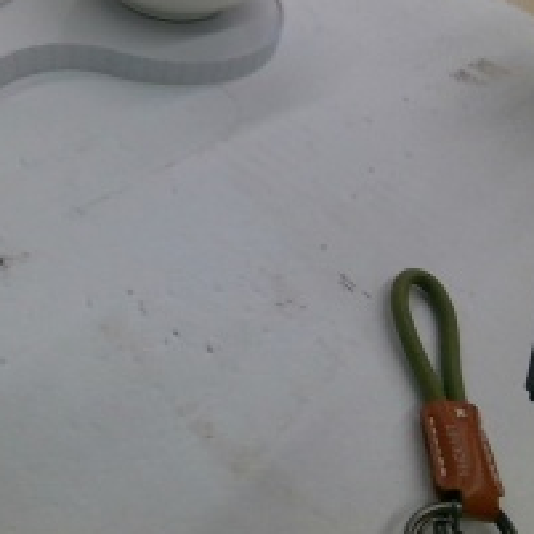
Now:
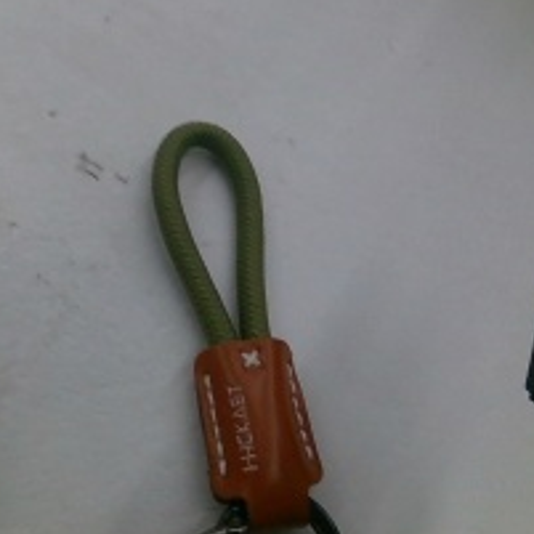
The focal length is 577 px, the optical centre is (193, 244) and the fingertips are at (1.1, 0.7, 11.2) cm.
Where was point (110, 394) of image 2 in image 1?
[365, 418]
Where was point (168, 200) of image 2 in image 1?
[402, 309]
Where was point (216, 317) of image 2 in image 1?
[434, 385]
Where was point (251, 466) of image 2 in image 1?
[463, 472]
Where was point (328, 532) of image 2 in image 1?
[509, 531]
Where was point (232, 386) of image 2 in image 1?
[449, 425]
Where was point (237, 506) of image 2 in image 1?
[454, 496]
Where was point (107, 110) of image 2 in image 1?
[357, 251]
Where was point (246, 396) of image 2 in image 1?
[458, 432]
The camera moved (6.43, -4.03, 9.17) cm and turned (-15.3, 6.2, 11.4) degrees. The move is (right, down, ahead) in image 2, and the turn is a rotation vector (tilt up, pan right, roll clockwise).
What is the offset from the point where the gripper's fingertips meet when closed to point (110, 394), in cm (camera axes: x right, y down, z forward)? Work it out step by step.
In image 1: (365, 418)
Lens distortion: small
Without the rotation = (365, 418) rotated by (15.3, -6.2, -11.4) degrees = (308, 229)
Shift in x = 308 - 110 = 198 px
Pixels from centre = 308 - 193 = 115 px
Depth = (focal length * move right - pixels from centre * move ahead) / shift = (577 * 6.43 - 115 * 9.17) / 198 = (3710.11 - 1054.55) / 198 = 2655.56 / 198 = 13.4 cm
Right of the camera = (x - centre x) * depth / focal length = (110 - 193) * 13.4 / 577 = -1.9 cm
Down from the camera = (y - centre y) * depth / focal length = (394 - 244) * 13.4 / 577 = 3.5 cm
From the fingertips = (right, down, depth) - fingertips = (-1.9, 3.5, 13.4) - (1.1, 0.7, 11.2) = (-3.0, 2.8, 2.2) cm
Is that point where the fingertips would close? no
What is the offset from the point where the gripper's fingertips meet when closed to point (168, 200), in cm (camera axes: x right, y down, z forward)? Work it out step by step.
In image 1: (402, 309)
Lens distortion: small
Without the rotation = (402, 309) rotated by (15.3, -6.2, -11.4) degrees = (330, 119)
Shift in x = 330 - 168 = 162 px
Pixels from centre = 330 - 193 = 137 px
Depth = (focal length * move right - pixels from centre * move ahead) / shift = (577 * 6.43 - 137 * 9.17) / 162 = (3710.11 - 1256.29) / 162 = 2453.82 / 162 = 15.1 cm
Right of the camera = (x - centre x) * depth / focal length = (168 - 193) * 15.1 / 577 = -0.7 cm
Down from the camera = (y - centre y) * depth / focal length = (200 - 244) * 15.1 / 577 = -1.2 cm
From the fingertips = (right, down, depth) - fingertips = (-0.7, -1.2, 15.1) - (1.1, 0.7, 11.2) = (-1.8, -1.9, 3.9) cm
Is that point where the fingertips would close? no
